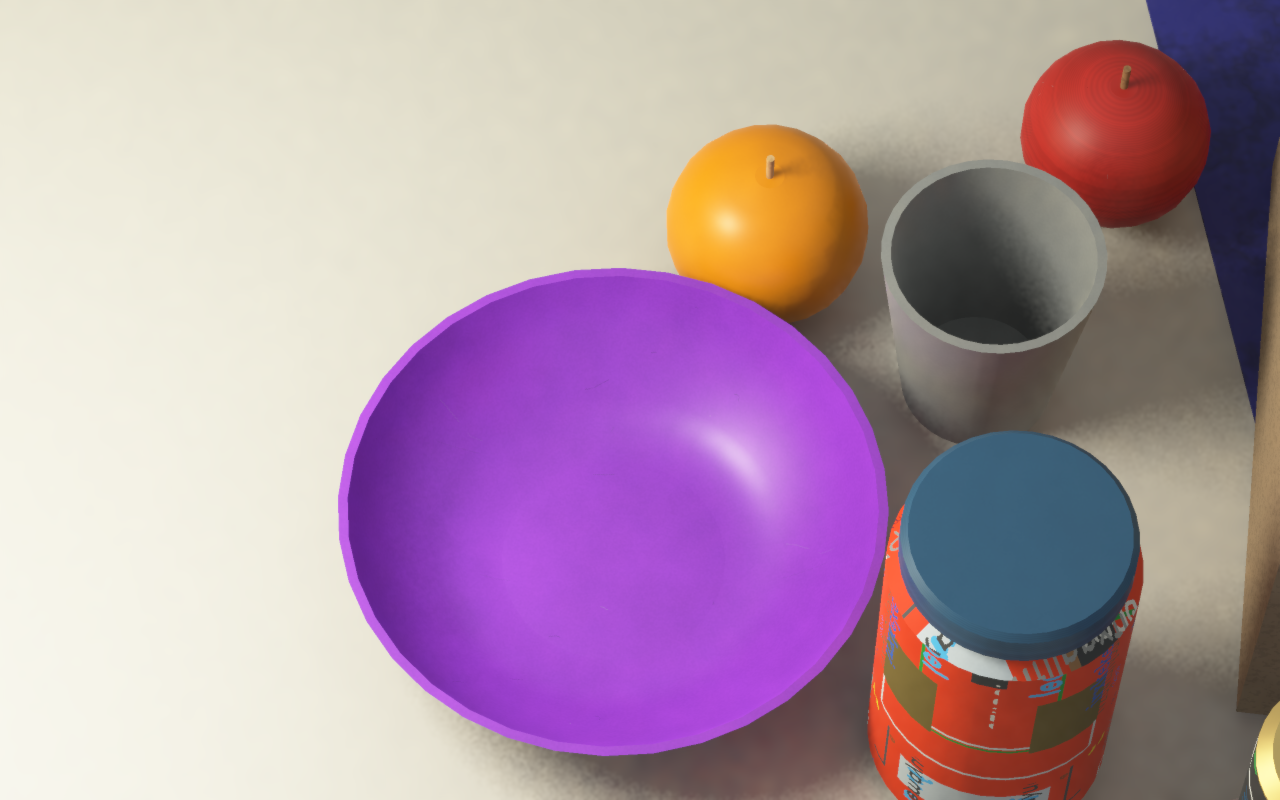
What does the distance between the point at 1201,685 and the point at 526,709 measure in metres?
0.210

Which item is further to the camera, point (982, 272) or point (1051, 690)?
point (982, 272)

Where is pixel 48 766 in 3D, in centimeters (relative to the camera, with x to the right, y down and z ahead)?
(-18.1, 11.2, 130.3)

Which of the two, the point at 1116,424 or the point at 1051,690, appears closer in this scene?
the point at 1051,690

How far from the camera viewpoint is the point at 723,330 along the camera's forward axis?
134.3 cm

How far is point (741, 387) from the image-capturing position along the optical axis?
4.417 feet

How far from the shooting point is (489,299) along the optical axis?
133.7 centimetres

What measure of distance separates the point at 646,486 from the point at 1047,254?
0.479 ft

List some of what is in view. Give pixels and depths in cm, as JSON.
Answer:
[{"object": "jar", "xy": [1004, 622], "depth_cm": 117.5}]

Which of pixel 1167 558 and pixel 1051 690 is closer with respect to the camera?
pixel 1051 690

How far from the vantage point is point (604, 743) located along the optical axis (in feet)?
4.186

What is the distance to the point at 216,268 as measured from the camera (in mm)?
1390

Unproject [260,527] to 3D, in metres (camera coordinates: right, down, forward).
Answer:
(-0.120, 0.040, 1.344)

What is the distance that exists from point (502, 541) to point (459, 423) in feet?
0.131

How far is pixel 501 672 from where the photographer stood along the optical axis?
1.309 m

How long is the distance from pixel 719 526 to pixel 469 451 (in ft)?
0.270

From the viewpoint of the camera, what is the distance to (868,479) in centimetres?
131.0

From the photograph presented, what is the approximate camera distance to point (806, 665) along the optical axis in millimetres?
1284
